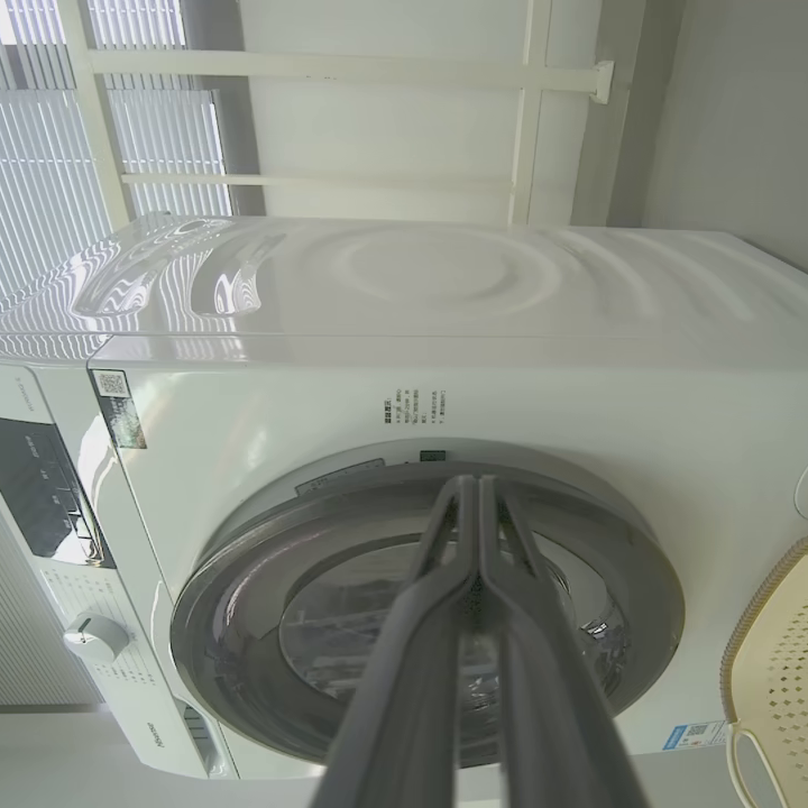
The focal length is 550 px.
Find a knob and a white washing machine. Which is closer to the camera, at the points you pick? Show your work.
Knob: pixel (97, 637), depth ≈ 54.9 cm
White washing machine: pixel (226, 396), depth ≈ 40.8 cm
Depths: 40.8 < 54.9
Closer to the camera: white washing machine
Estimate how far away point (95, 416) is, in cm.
41.7
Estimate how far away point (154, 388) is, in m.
0.406
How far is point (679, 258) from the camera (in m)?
0.645
